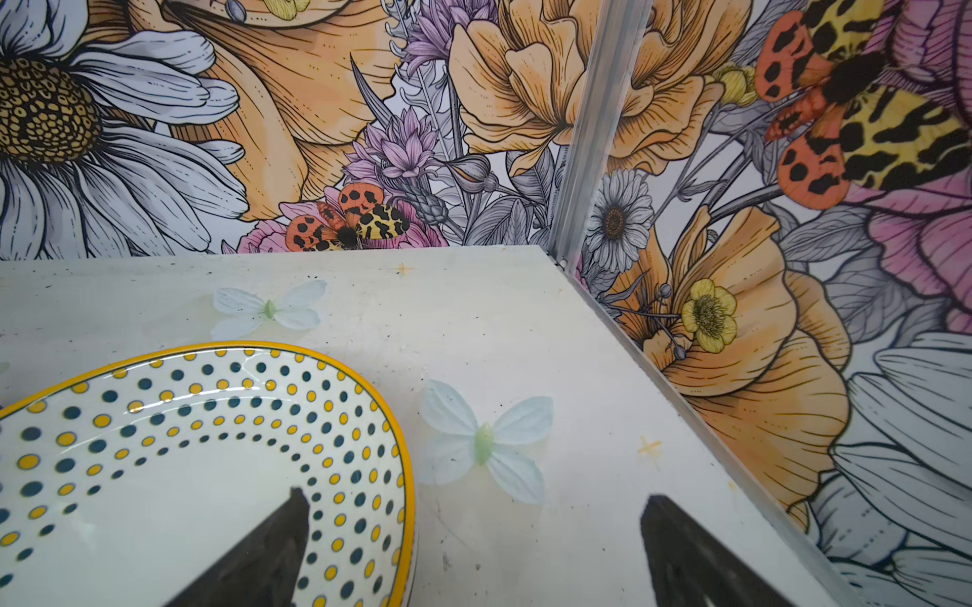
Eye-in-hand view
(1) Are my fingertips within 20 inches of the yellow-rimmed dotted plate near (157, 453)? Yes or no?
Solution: yes
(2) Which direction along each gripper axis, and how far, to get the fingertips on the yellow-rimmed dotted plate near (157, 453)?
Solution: left 7.0 inches; down 2.3 inches; forward 2.8 inches
